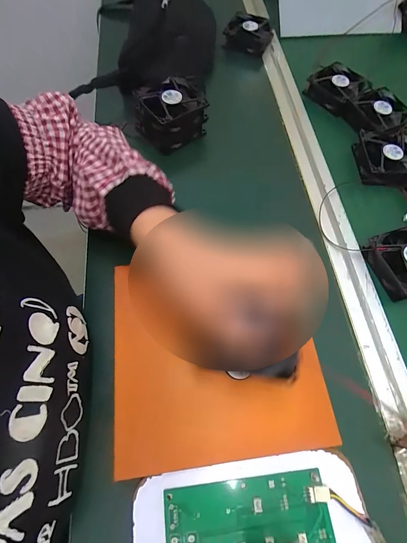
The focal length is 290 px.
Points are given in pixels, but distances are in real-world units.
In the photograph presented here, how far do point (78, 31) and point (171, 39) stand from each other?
0.692ft

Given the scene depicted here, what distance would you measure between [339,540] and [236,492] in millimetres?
87

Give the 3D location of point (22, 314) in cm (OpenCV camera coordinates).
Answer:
(-13.7, 3.2, 22.0)

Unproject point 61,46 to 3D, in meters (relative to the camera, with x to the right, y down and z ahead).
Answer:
(-0.298, -0.471, 0.609)

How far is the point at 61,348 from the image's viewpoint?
240 mm

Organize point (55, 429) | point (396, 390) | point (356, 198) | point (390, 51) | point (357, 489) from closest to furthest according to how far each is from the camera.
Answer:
point (55, 429)
point (357, 489)
point (396, 390)
point (356, 198)
point (390, 51)

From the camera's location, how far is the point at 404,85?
73.5 centimetres

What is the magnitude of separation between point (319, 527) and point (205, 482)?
0.10 meters

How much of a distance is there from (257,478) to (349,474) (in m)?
0.08

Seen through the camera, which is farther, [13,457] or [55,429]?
[55,429]

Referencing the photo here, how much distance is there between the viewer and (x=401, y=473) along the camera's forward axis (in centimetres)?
27.0

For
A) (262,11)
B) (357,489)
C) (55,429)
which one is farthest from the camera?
(262,11)

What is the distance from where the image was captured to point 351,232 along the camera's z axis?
1.251ft

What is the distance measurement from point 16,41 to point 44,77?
9.0 centimetres

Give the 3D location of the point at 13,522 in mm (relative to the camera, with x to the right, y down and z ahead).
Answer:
(-120, 158, 183)

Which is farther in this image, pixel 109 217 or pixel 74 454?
pixel 109 217

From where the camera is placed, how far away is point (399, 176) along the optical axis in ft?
1.33

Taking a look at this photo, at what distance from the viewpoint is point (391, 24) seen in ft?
1.79

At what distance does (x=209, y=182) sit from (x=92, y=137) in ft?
1.12

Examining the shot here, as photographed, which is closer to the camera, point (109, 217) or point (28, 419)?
point (28, 419)

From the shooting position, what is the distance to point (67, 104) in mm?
305

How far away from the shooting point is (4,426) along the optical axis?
192 mm

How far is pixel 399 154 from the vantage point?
41.2cm
